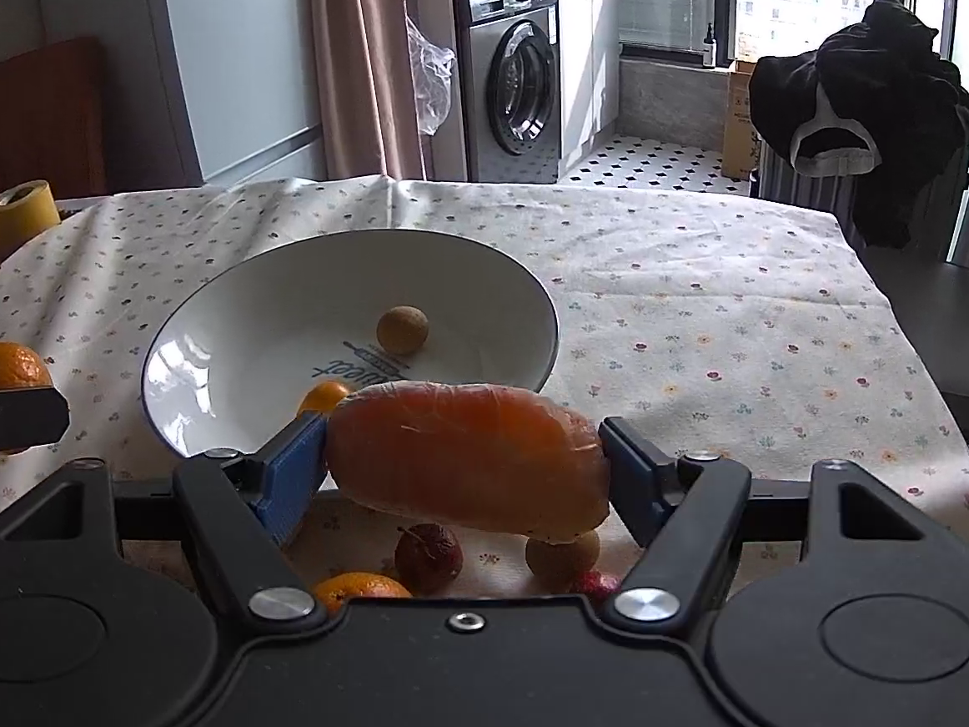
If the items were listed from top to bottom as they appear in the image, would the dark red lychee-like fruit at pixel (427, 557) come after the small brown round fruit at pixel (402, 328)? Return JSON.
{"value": "yes"}
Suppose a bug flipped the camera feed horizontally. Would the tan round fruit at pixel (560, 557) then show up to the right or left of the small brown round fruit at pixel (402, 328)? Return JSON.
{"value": "left"}
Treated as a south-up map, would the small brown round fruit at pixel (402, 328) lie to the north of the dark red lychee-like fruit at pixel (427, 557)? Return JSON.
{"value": "no"}
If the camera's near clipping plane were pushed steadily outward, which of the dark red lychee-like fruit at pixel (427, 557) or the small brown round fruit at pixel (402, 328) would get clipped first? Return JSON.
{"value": "the dark red lychee-like fruit"}
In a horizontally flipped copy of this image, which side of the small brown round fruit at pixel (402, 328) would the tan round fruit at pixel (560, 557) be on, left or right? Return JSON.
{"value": "left"}
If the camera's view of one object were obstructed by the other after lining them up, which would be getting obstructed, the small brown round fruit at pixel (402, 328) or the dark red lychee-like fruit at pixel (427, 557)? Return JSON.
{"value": "the small brown round fruit"}
